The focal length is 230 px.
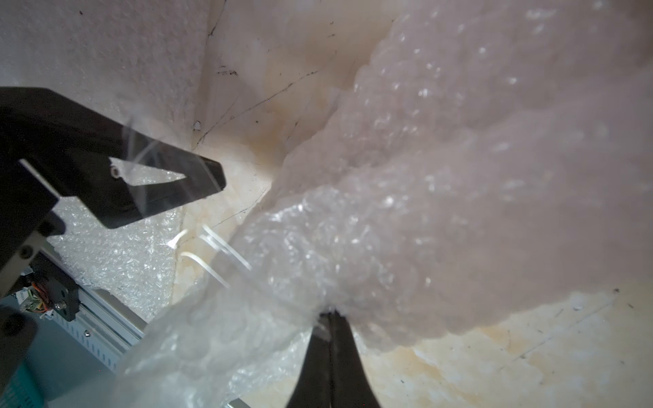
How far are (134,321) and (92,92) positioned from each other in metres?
0.231

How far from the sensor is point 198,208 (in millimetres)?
187

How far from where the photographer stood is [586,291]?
11.3 cm

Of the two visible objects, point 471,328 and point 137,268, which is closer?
point 471,328

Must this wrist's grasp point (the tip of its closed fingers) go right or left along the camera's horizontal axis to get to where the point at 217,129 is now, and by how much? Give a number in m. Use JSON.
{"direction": "left", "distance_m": 0.078}

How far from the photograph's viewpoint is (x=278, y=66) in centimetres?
13.5

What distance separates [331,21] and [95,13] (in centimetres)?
18.5

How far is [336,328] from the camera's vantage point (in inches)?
3.36

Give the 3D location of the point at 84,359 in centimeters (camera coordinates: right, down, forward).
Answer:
(-36.3, 22.1, 34.1)

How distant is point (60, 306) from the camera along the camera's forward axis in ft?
0.977

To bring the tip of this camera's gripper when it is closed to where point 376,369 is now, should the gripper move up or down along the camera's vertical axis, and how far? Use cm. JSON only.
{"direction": "down", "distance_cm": 6.8}

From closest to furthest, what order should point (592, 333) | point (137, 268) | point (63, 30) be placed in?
point (592, 333)
point (63, 30)
point (137, 268)

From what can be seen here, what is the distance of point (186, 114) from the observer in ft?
0.543

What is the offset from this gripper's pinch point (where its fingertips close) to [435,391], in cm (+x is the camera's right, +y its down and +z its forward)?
(7.5, 7.4, 6.5)

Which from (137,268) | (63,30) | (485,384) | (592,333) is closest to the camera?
(592,333)

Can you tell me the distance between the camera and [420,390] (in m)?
0.164

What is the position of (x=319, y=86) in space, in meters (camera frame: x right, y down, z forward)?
(-0.004, -0.061, 0.130)

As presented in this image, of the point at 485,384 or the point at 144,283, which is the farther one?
the point at 144,283

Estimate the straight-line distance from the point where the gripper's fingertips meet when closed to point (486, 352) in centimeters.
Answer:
11.3

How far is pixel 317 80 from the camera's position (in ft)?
0.424

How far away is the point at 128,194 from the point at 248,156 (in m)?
0.069

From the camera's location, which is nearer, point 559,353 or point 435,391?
point 559,353

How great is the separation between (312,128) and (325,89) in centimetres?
2.1

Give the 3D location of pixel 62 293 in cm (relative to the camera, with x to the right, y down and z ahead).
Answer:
(-33.6, 10.9, 29.0)

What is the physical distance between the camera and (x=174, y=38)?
152 millimetres

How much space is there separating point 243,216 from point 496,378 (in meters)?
0.196

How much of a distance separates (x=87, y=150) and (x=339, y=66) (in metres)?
0.126
